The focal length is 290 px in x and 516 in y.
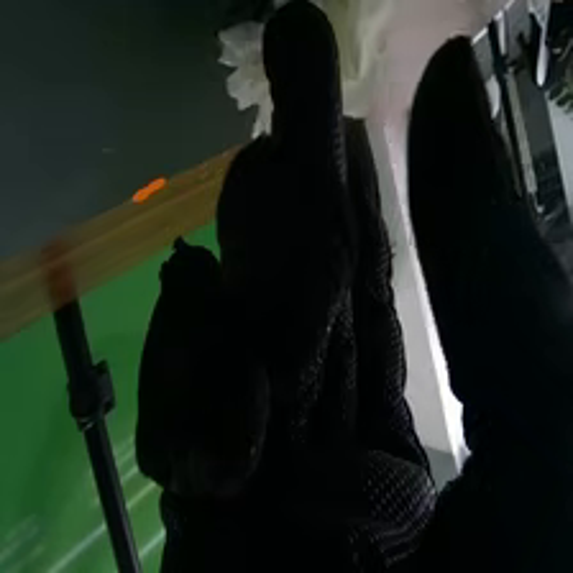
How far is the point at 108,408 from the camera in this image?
0.998 feet

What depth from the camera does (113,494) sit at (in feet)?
0.989

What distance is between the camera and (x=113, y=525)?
300 mm

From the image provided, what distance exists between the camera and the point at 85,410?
29.1 centimetres
